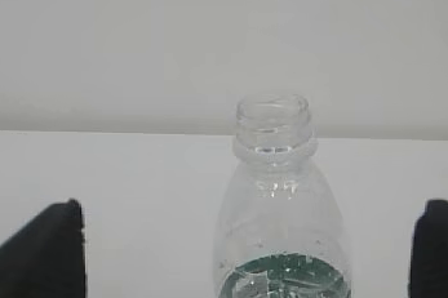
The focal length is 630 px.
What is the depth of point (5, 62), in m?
0.597
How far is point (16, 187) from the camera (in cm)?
52.0
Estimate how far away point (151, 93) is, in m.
0.590
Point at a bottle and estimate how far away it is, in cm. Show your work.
Location: (282, 259)
Endpoints: (213, 261), (347, 258)
Size in the image = sqrt((347 - 213)^2 + (261 - 258)^2) = 134 px
Real size ≈ 5.5 cm
Depth = focal length * real size / size in the image = 630 * 5.5 / 134 = 25.9 cm
